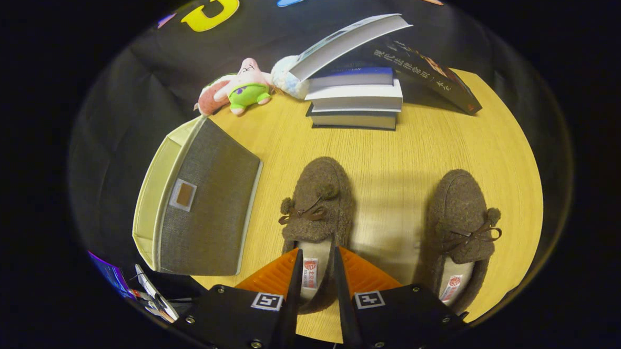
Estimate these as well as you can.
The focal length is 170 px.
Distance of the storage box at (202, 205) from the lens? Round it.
~0.21 m

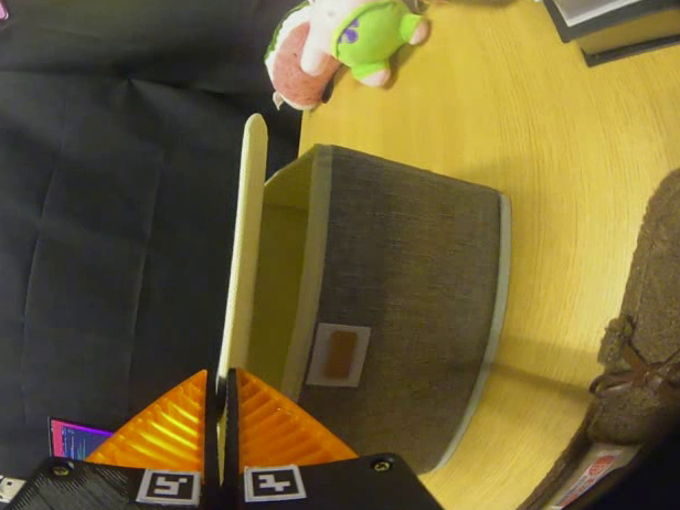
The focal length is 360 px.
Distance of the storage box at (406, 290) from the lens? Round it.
~0.21 m

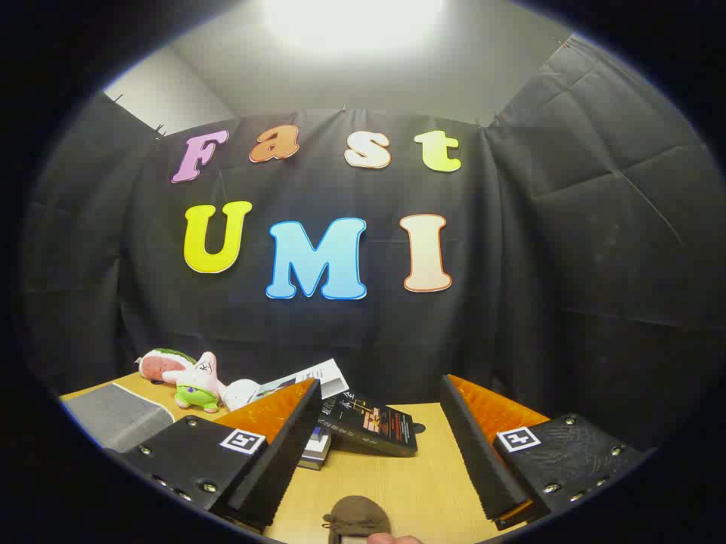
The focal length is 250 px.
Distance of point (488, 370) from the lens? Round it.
~0.78 m

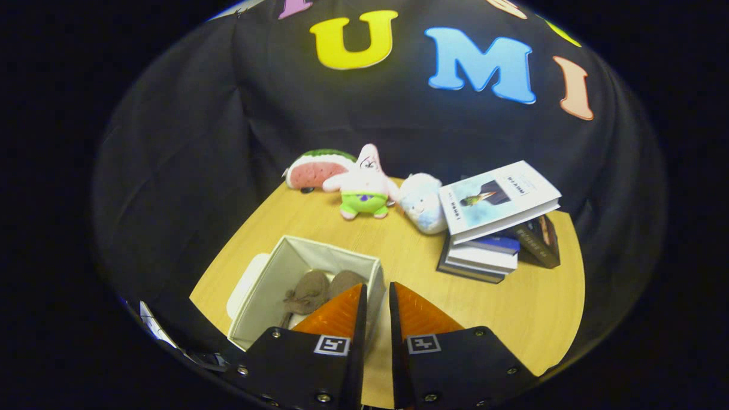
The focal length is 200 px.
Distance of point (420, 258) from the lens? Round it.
~0.45 m

